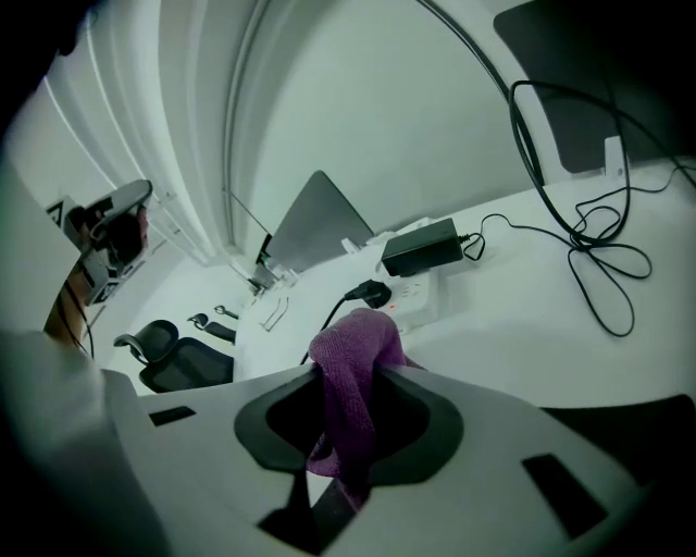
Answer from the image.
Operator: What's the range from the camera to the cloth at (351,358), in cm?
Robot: 9.2 cm.
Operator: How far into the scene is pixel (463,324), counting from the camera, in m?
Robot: 0.147 m.
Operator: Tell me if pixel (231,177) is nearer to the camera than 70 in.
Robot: Yes.
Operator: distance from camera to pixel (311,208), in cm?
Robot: 48.4 cm.
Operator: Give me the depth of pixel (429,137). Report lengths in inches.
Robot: 14.6 in.
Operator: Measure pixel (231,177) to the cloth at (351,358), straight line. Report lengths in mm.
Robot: 1667 mm.
